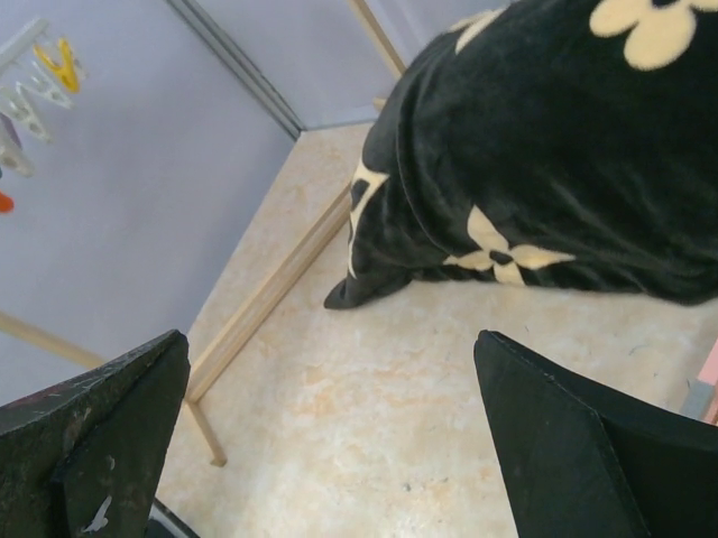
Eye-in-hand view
Input: What's the camera depth reading for the spot at pixel column 323, row 124?
Output: around 38.6 in
Input: If I drew a straight line from the spot at pixel column 70, row 201 to the spot at pixel column 323, row 124, how long would it be?
Output: around 19.1 in
Input: What's the depth to the spot at pixel column 70, row 201?
Output: around 28.8 in
Input: How far away does the spot at pixel column 245, row 158 sit from the point where this was shot?
Output: around 37.7 in
Input: camera to the spot at pixel column 682, row 392 distance pls
Output: around 16.1 in
Input: which is nearer, the spot at pixel column 678, row 104 or the spot at pixel column 160, row 64
Output: the spot at pixel column 678, row 104
